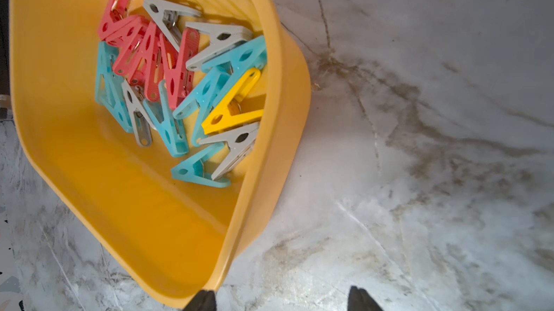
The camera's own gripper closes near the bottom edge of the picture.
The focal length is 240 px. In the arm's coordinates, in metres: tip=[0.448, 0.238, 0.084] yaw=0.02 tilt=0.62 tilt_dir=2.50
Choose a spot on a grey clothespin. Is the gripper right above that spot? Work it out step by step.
Grey clothespin: pixel (239, 138)
Spot straight below the gripper: (333, 243)
Offset right in the image ≈ -0.061 m
Offset up in the image ≈ 0.062 m
Image right, in the arm's axes = (cos(yaw), sin(yaw)) = (cos(0.02), sin(0.02)) = (1.000, 0.020)
Image up, in the arm's axes = (-sin(yaw), cos(yaw)) = (-0.020, 1.000)
Move = offset right × image right + offset up × image up = -0.061 × (1.000, 0.020) + 0.062 × (-0.020, 1.000) = (-0.062, 0.061) m
New position = tip + move = (0.448, 0.238) + (-0.062, 0.061) = (0.386, 0.299) m
Distance to move = √((-0.062)² + 0.061²) = 0.087 m
Lined up (within 0.02 m)? 0.087 ≥ 0.02, so no
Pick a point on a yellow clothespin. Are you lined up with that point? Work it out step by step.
Yellow clothespin: pixel (225, 116)
Spot straight below the gripper: (333, 243)
Offset right in the image ≈ -0.070 m
Offset up in the image ≈ 0.075 m
Image right, in the arm's axes = (cos(yaw), sin(yaw)) = (cos(0.02), sin(0.02)) = (1.000, 0.020)
Image up, in the arm's axes = (-sin(yaw), cos(yaw)) = (-0.020, 1.000)
Move = offset right × image right + offset up × image up = -0.070 × (1.000, 0.020) + 0.075 × (-0.020, 1.000) = (-0.072, 0.074) m
New position = tip + move = (0.448, 0.238) + (-0.072, 0.074) = (0.376, 0.312) m
Distance to move = √((-0.072)² + 0.074²) = 0.103 m
Lined up (within 0.02 m)? 0.103 ≥ 0.02, so no
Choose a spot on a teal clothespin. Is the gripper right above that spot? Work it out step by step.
Teal clothespin: pixel (108, 96)
Spot straight below the gripper: (333, 243)
Offset right in the image ≈ -0.206 m
Offset up in the image ≈ 0.099 m
Image right, in the arm's axes = (cos(yaw), sin(yaw)) = (cos(0.02), sin(0.02)) = (1.000, 0.020)
Image up, in the arm's axes = (-sin(yaw), cos(yaw)) = (-0.020, 1.000)
Move = offset right × image right + offset up × image up = -0.206 × (1.000, 0.020) + 0.099 × (-0.020, 1.000) = (-0.208, 0.095) m
New position = tip + move = (0.448, 0.238) + (-0.208, 0.095) = (0.240, 0.333) m
Distance to move = √((-0.208)² + 0.095²) = 0.229 m
Lined up (within 0.02 m)? 0.229 ≥ 0.02, so no
